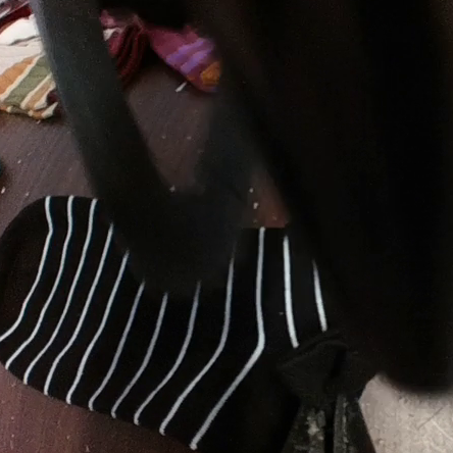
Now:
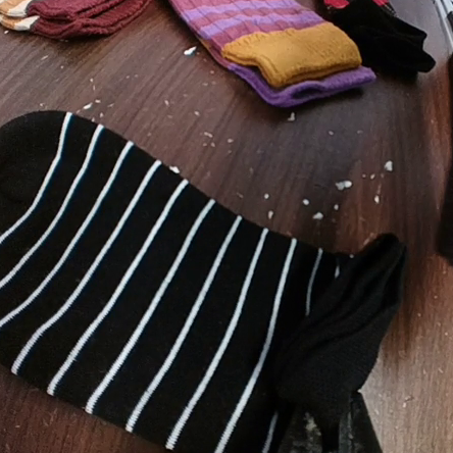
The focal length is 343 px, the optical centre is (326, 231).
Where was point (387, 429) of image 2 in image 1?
[388, 399]
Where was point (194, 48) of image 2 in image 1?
[184, 84]
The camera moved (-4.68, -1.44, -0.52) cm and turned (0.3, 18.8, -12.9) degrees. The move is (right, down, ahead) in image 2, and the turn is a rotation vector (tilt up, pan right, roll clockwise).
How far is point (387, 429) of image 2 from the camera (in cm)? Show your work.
Match in image 1: (388, 399)
Lens distortion: too large to triangulate
Depth ≈ 10.5 cm
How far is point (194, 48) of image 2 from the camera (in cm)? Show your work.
Match in image 1: (184, 84)
Lens distortion: too large to triangulate
Depth ≈ 14.8 cm
